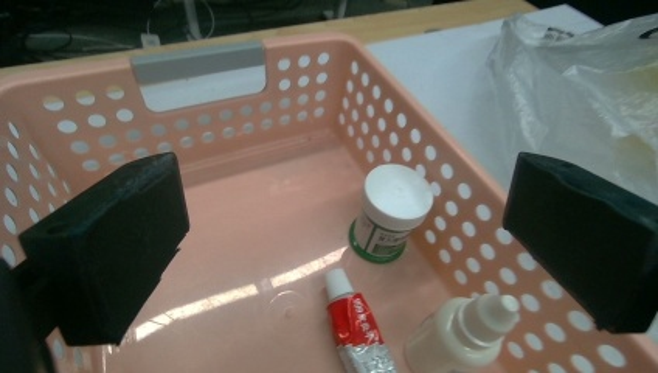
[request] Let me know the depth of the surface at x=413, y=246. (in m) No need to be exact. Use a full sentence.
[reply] The z-distance from the camera to the surface at x=413, y=246 is 0.23m.
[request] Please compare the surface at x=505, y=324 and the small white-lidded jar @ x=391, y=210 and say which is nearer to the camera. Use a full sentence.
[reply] Out of the surface at x=505, y=324 and the small white-lidded jar @ x=391, y=210, closest to the camera is the surface at x=505, y=324.
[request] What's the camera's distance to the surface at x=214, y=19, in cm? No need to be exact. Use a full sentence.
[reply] The surface at x=214, y=19 lies at roughly 155cm from the camera.
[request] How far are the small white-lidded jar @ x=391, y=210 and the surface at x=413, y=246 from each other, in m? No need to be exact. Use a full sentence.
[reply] A straight line from the small white-lidded jar @ x=391, y=210 to the surface at x=413, y=246 would be 0.06m long.
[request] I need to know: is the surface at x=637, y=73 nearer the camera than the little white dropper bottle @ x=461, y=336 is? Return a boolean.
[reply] false
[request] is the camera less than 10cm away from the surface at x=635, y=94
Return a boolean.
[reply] false
